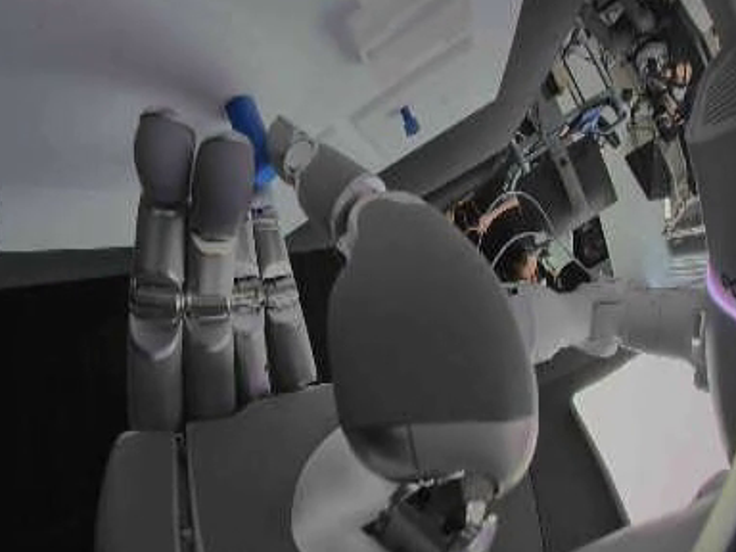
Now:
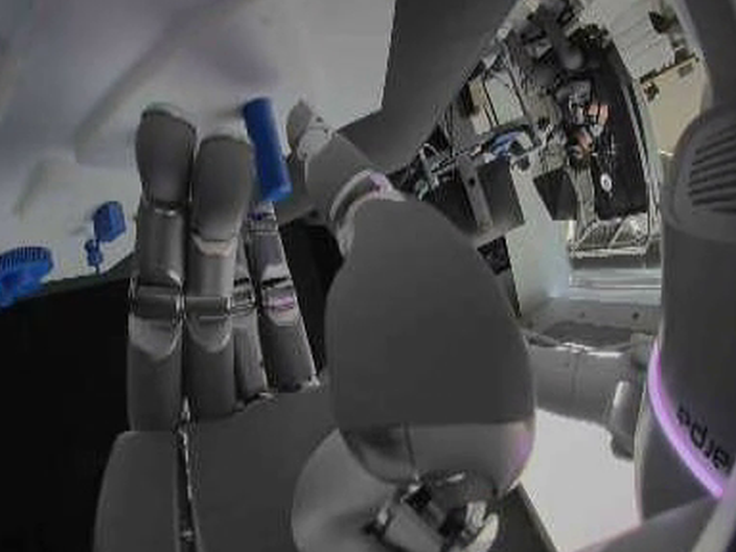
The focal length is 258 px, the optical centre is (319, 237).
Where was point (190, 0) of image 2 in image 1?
[440, 51]
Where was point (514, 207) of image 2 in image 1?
[607, 186]
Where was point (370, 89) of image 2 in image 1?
[493, 88]
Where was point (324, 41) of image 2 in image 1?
[479, 65]
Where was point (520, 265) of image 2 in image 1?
[615, 246]
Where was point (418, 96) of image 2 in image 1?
[519, 89]
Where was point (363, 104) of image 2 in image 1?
[487, 98]
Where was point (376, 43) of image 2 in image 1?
[500, 62]
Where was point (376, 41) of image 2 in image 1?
[501, 61]
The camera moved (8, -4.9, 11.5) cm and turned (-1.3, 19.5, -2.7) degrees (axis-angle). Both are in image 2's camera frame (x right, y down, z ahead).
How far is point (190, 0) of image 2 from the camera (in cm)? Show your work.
Same point in image 1: (440, 51)
Lens distortion: too large to triangulate
Depth ≈ 6.6 cm
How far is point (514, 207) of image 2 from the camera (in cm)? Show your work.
Same point in image 1: (607, 186)
Lens distortion: too large to triangulate
Depth ≈ 101.6 cm
